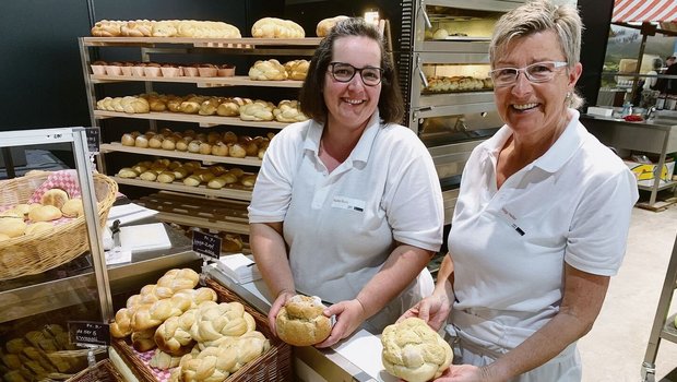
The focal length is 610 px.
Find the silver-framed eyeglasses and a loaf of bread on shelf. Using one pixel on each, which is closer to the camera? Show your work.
Silver-framed eyeglasses: at (529, 72), depth ≈ 119.8 cm
Loaf of bread on shelf: at (276, 28), depth ≈ 263.9 cm
Comparison: 119.8 < 263.9
Closer: silver-framed eyeglasses
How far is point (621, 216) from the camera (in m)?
1.168
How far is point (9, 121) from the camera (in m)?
2.861
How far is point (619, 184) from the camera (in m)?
1.170
